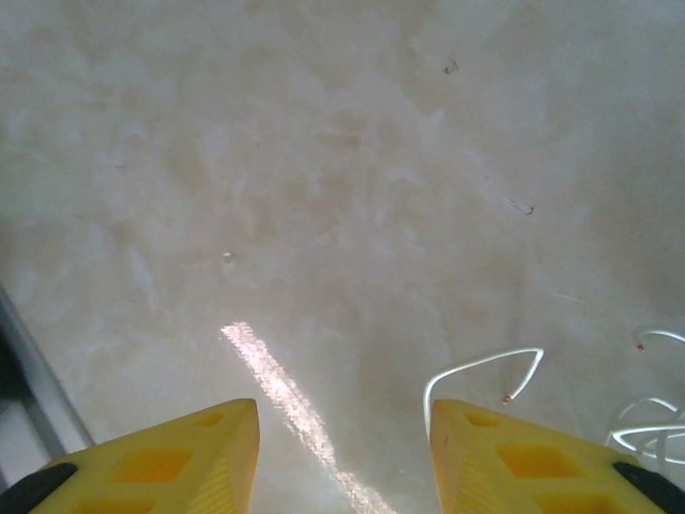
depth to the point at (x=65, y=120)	0.19 m.
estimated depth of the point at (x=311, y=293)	0.15 m.
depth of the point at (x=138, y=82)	0.18 m.
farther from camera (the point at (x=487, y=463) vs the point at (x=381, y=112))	The point at (x=381, y=112).
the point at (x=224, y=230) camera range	0.16 m.
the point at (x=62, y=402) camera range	0.17 m.
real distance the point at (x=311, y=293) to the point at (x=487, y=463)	0.09 m.
